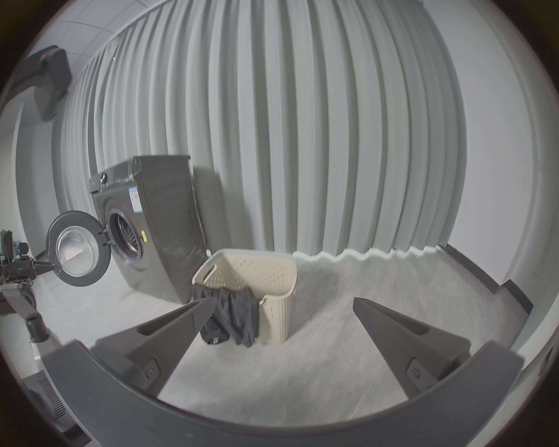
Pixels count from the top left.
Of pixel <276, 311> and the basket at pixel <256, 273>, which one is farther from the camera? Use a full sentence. For the basket at pixel <256, 273> versus pixel <276, 311>, the deeper object is the basket at pixel <256, 273>.
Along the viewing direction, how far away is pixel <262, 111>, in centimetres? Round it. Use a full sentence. From the viewpoint of this photo, pixel <262, 111> is 82 centimetres away.
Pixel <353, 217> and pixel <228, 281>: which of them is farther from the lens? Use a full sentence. In this photo, of pixel <353, 217> and pixel <228, 281>, the more distant one is pixel <353, 217>.
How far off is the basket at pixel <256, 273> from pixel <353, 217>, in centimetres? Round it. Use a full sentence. The distance from pixel <353, 217> to the basket at pixel <256, 273> is 82 centimetres.
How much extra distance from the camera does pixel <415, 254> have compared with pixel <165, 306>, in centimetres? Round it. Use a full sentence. Compared with pixel <165, 306>, pixel <415, 254> is farther from the lens by 37 centimetres.
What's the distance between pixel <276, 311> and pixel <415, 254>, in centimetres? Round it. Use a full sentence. Taking depth into account, pixel <276, 311> and pixel <415, 254> are 141 centimetres apart.
